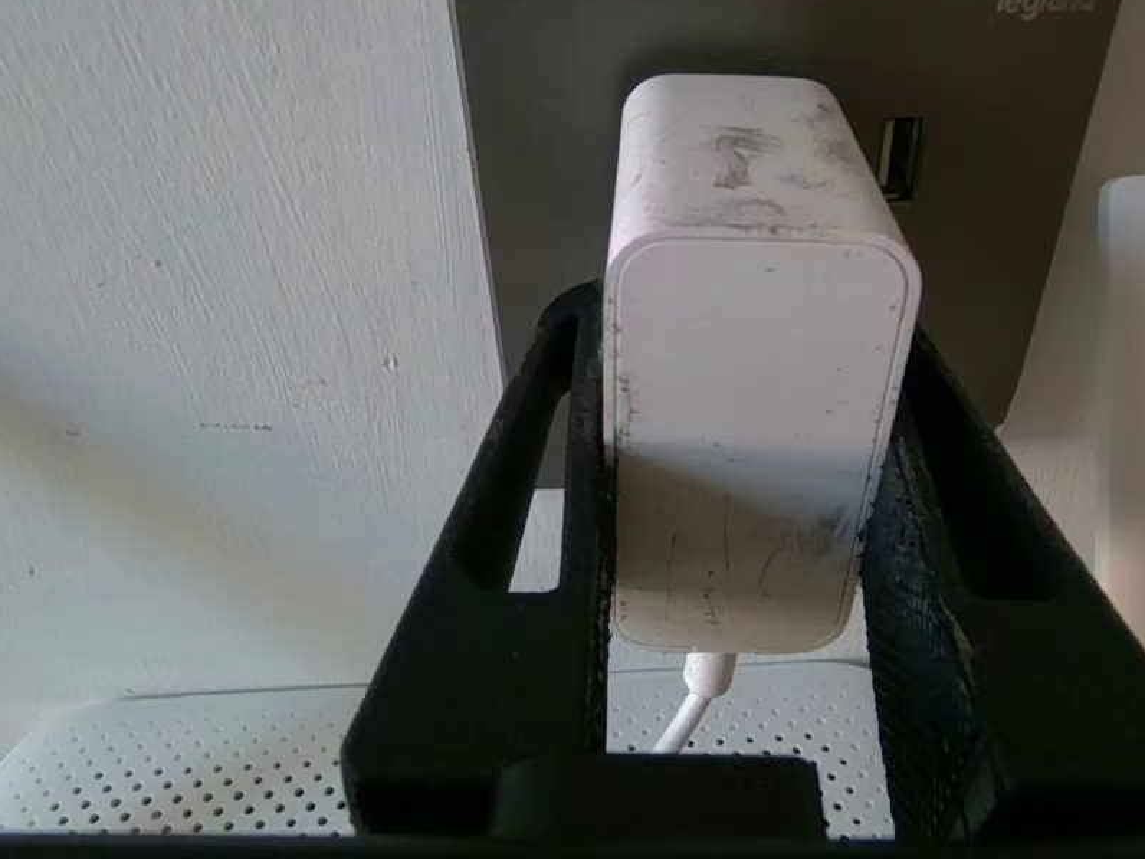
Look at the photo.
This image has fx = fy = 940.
1. In a depth visualization where nearer surfaces are drawn brighter, which would appear brighter, the white router located at 153,758 or the dark grey wall socket located at 584,82? Return JSON.
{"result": "the dark grey wall socket"}
2. Of the white adapter located at 761,383 or the dark grey wall socket located at 584,82, which one would someone be wrong to call the one on the right in this photo? Return JSON.
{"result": "the dark grey wall socket"}
3. To move the view from the white router located at 153,758 over to the dark grey wall socket located at 584,82, should the frame pan right or left? Return JSON.
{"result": "right"}
4. To get the white router located at 153,758 sharp after focusing on the dark grey wall socket located at 584,82, would the focus have to move closer in? Return JSON.
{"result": "no"}
5. Facing the camera, which way do I nudge the white adapter located at 761,383 so it gets nearer the white router located at 153,758, my right or left? Return JSON.
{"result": "right"}
